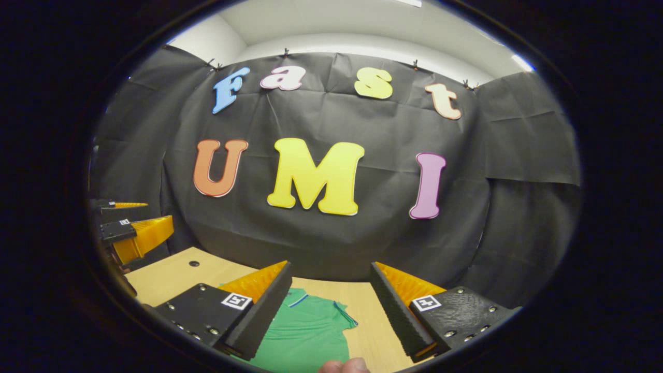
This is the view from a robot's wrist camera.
[INFO] farther object (the spot at pixel 437,295 | the spot at pixel 442,139): the spot at pixel 442,139
[INFO] the spot at pixel 400,283 camera range: 9.6cm
[INFO] estimated 3D distance, the spot at pixel 437,295 to the spot at pixel 442,139: 78.4cm
